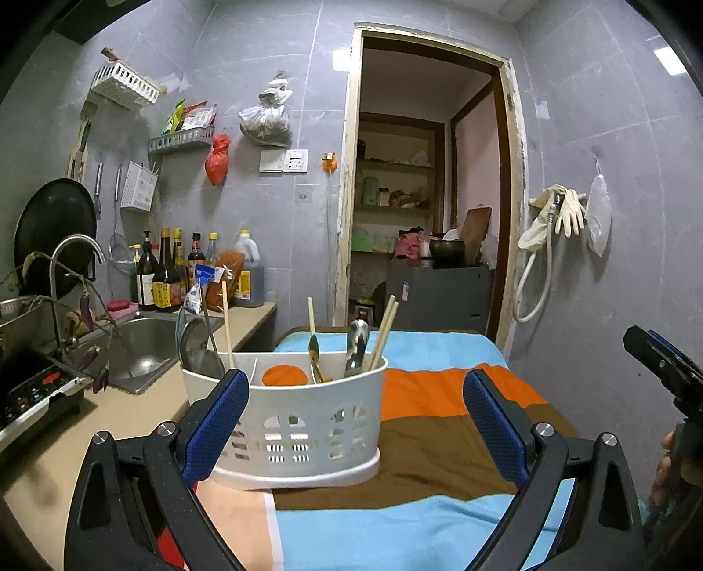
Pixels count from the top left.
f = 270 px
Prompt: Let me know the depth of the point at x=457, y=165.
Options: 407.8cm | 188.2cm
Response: 188.2cm

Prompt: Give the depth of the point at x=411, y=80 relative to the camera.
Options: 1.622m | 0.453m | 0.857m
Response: 1.622m

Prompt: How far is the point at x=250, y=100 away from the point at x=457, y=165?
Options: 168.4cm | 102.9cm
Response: 168.4cm

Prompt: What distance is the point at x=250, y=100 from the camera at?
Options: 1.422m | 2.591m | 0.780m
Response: 0.780m

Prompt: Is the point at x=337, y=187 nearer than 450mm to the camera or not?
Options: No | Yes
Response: No

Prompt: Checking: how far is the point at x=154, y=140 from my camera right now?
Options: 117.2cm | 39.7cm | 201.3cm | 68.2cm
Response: 68.2cm

